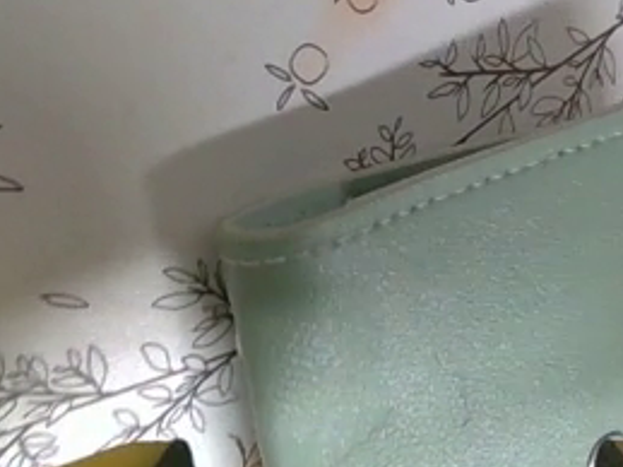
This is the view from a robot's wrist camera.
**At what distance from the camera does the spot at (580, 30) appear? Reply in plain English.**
Seen from the camera, the spot at (580, 30) lies at a depth of 6.1in.

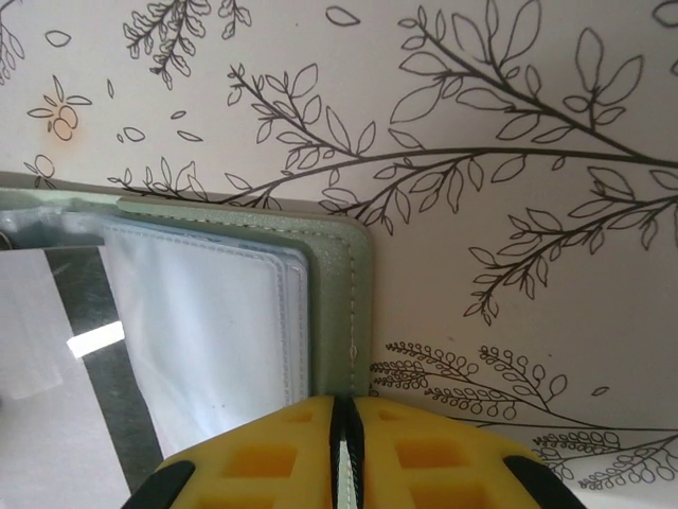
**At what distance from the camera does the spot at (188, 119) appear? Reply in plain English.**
Seen from the camera, the spot at (188, 119) lies at a depth of 3.2in.

